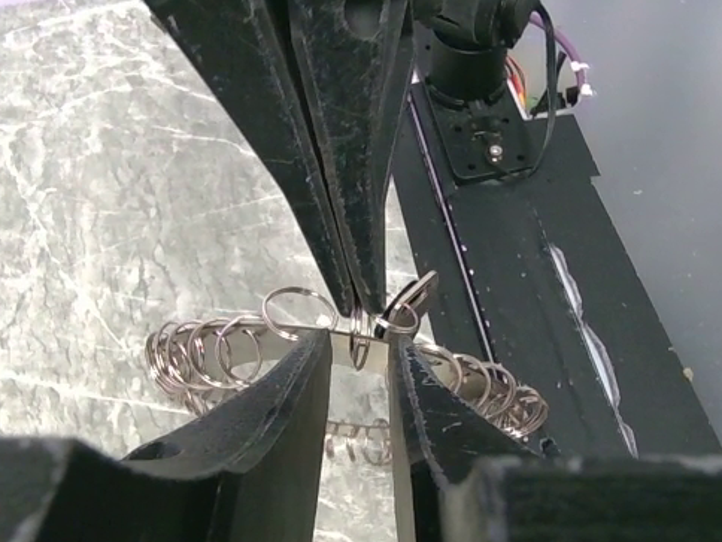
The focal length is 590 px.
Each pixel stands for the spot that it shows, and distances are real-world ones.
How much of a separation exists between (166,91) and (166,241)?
0.16 meters

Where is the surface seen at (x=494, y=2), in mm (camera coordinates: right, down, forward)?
(87, -174, 377)

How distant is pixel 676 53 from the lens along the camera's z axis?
50.9cm

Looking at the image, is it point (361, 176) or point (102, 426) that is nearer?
point (361, 176)

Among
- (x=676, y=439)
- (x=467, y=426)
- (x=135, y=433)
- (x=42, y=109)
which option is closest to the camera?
(x=467, y=426)

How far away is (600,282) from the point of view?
40.5 centimetres

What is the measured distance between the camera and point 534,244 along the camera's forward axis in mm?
425

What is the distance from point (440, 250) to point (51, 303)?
29.0 centimetres

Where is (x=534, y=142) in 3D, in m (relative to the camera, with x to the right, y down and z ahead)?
(0.141, -0.104, 0.468)

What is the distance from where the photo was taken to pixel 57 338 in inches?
16.57

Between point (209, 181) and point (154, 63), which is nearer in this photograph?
point (209, 181)

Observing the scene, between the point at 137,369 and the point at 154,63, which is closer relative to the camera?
the point at 137,369

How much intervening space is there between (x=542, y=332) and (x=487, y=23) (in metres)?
0.21

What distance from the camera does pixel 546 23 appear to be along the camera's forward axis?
474 mm

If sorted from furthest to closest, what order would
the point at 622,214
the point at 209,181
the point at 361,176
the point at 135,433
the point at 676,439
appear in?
the point at 209,181 → the point at 622,214 → the point at 135,433 → the point at 676,439 → the point at 361,176

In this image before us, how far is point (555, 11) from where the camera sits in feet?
1.80

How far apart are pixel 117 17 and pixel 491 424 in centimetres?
63.6

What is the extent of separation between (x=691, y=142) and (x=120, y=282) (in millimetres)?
460

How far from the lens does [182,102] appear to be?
20.78 inches

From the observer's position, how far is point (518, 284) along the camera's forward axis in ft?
1.35

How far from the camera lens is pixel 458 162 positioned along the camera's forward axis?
18.01 inches

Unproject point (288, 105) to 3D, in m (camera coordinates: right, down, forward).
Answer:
(-0.014, -0.032, 0.114)

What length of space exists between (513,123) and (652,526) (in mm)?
474
